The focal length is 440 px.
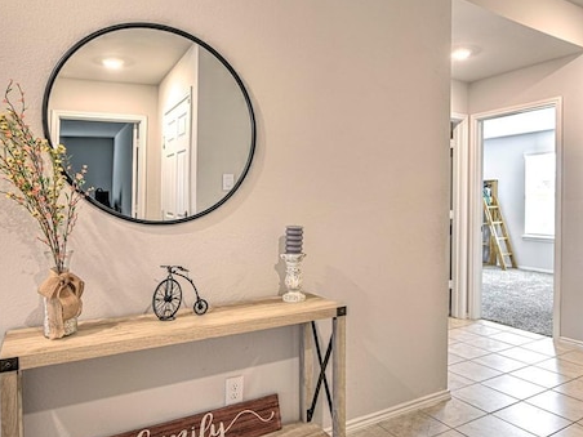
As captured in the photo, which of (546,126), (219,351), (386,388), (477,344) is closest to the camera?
(219,351)

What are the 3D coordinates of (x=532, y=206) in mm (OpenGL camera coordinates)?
(4327, 209, -7702)

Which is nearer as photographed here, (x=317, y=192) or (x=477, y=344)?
(x=317, y=192)

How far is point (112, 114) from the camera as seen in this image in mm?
1736

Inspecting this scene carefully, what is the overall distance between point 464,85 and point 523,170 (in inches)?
168

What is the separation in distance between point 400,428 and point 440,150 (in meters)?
1.55

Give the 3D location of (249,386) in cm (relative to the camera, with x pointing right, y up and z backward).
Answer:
(-18, -74, -199)

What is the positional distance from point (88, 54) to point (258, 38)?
0.71 meters

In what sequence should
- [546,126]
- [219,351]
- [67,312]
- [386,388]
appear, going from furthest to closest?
[546,126] > [386,388] > [219,351] > [67,312]

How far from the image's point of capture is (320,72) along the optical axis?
213cm

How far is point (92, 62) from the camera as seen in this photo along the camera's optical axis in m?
1.66

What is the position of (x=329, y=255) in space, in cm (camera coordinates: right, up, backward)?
(19, -18, -218)

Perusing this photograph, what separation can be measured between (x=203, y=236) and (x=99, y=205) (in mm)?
409

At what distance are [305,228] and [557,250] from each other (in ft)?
8.79

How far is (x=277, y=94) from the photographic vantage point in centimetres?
203

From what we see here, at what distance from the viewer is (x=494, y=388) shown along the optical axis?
2784mm

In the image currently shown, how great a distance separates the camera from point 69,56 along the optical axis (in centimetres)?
160

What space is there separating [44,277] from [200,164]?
70 centimetres

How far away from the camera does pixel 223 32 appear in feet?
6.21

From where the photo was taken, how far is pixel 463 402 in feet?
8.50

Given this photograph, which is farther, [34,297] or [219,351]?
[219,351]

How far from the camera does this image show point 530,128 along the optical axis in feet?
24.1

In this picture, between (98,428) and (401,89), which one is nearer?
(98,428)
